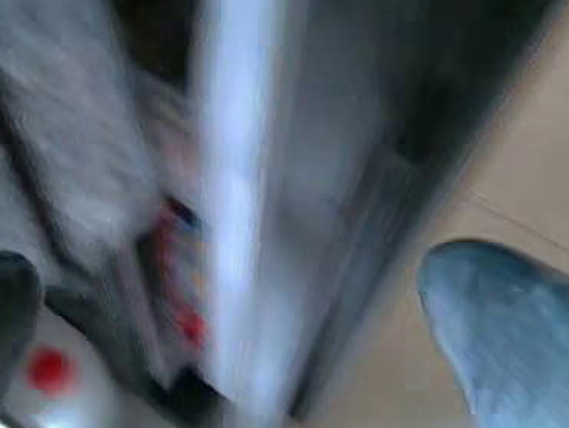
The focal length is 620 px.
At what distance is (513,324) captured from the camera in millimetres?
81

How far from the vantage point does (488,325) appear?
0.086m

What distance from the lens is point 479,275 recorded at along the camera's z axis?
0.091 meters

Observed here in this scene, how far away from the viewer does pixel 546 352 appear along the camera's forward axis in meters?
0.075

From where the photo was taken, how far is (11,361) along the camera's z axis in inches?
3.59

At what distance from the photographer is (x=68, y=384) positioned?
524mm

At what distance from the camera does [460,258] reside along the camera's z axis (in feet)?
0.321

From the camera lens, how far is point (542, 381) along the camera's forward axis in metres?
0.075
